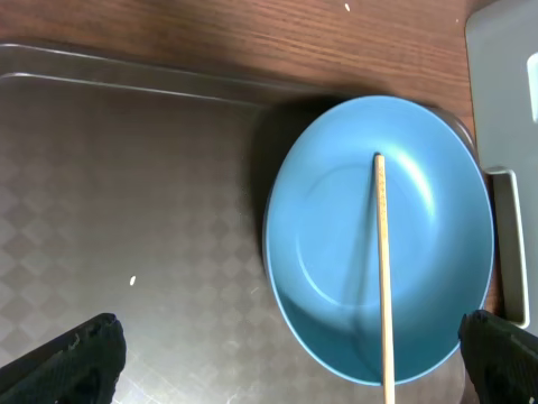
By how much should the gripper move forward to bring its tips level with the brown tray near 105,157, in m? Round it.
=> The axial distance from the jaws to the brown tray near 105,157 is 0.15 meters.
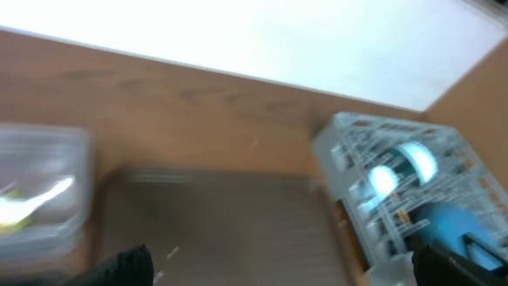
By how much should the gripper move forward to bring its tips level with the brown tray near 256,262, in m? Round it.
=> The axial distance from the jaws to the brown tray near 256,262 is 0.26 meters.
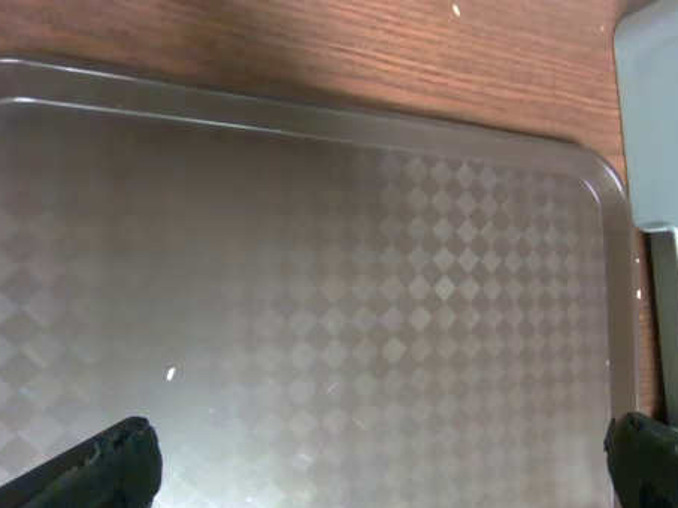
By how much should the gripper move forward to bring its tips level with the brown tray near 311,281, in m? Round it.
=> The axial distance from the jaws to the brown tray near 311,281 is 0.16 meters.
